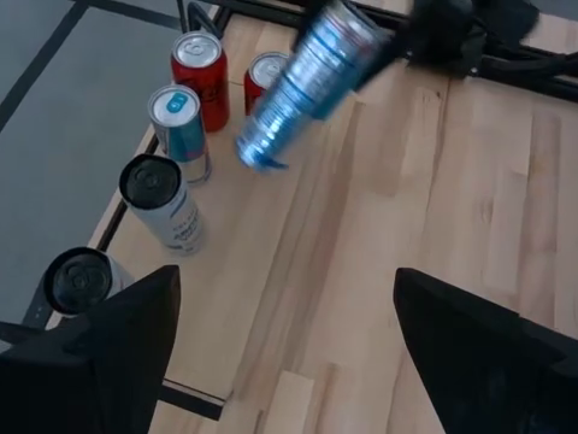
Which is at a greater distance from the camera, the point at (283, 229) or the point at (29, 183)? The point at (29, 183)
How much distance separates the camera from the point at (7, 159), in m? 1.421 metres
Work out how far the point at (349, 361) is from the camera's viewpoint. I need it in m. 0.482 metres
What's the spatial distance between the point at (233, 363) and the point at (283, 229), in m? 0.191 metres
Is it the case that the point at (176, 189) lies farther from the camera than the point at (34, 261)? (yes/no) No
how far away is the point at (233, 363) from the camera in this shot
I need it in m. 0.427 metres
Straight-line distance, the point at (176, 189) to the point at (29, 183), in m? 1.374 metres
